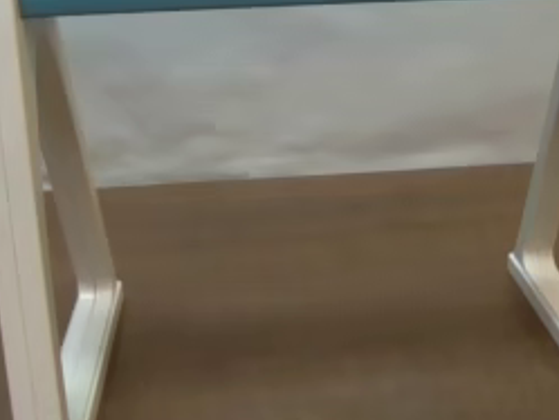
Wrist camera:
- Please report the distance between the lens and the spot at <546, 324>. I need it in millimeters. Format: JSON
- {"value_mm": 440}
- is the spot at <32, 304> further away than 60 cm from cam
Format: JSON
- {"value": false}
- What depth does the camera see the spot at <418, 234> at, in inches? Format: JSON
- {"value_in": 22.0}
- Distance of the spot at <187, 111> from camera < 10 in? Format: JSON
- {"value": false}
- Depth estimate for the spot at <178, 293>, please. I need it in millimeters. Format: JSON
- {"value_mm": 501}
